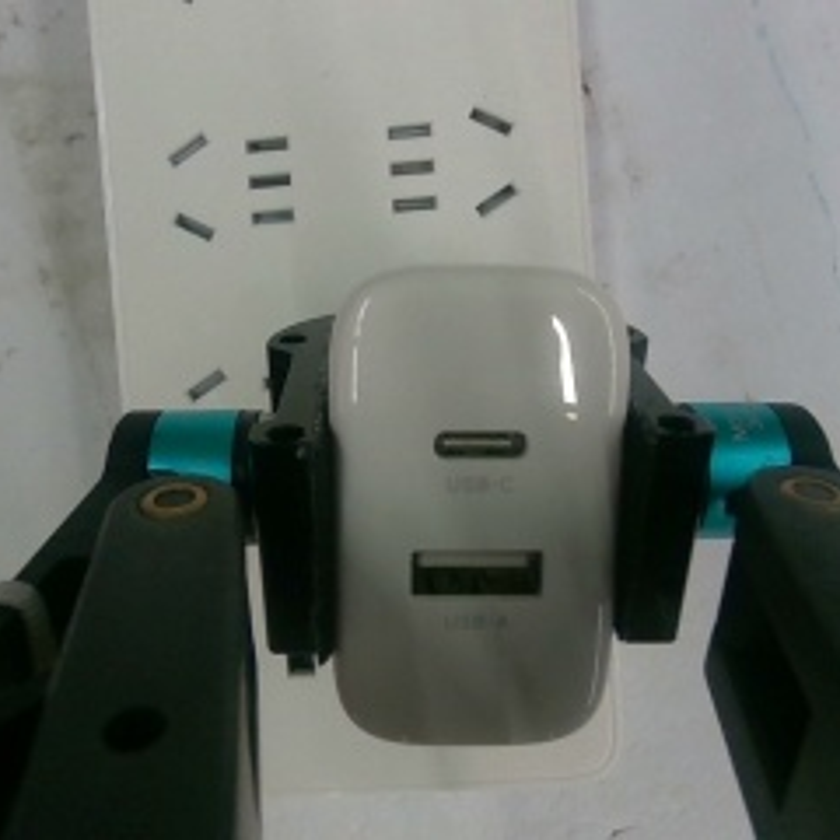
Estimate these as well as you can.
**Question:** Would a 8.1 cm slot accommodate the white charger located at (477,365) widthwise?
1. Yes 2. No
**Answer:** 1.

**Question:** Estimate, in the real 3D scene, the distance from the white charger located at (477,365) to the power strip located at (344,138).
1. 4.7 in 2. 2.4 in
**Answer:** 2.

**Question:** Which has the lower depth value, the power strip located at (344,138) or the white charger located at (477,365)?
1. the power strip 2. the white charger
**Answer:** 2.

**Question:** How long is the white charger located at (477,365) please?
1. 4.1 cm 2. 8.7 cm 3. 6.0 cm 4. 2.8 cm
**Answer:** 3.

